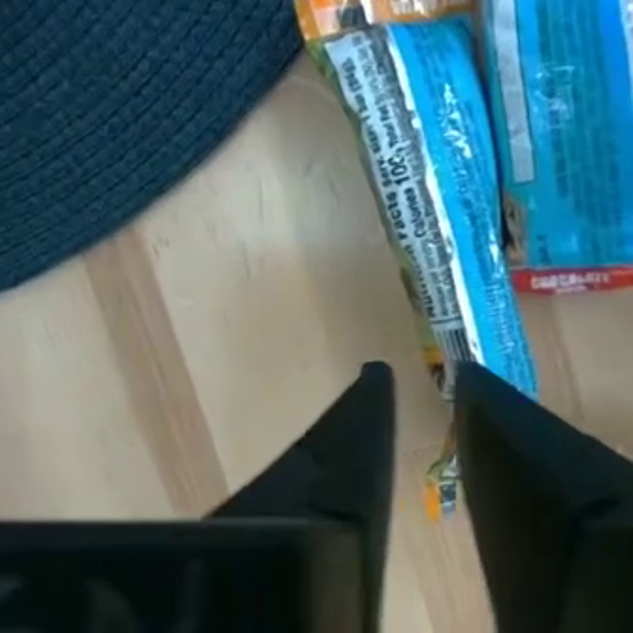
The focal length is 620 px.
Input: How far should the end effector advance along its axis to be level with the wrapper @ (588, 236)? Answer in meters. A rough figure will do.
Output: 0.04 meters.
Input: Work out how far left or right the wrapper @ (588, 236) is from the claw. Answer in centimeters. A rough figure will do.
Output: 4 centimeters to the right.
